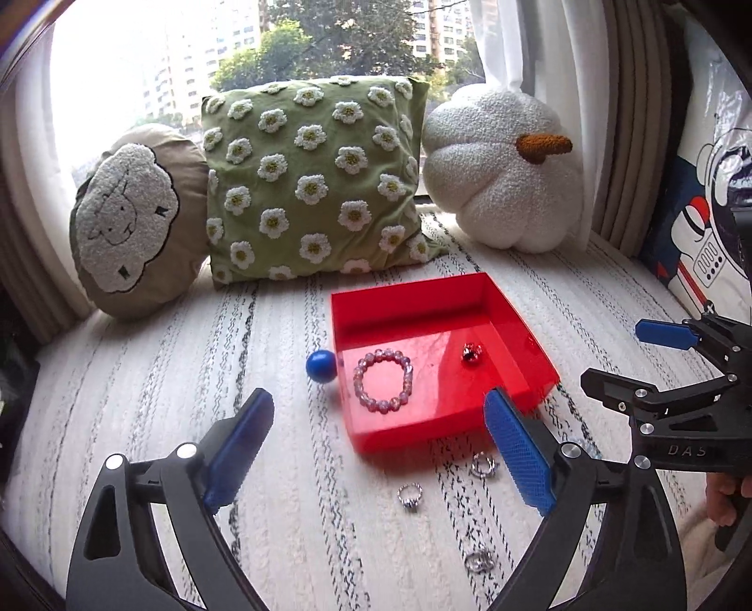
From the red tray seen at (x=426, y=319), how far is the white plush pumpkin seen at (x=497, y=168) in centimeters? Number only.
27.7
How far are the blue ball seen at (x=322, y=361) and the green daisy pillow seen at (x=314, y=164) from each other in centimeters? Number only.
28.5
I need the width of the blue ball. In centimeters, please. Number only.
3.0
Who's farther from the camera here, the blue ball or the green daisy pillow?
green daisy pillow
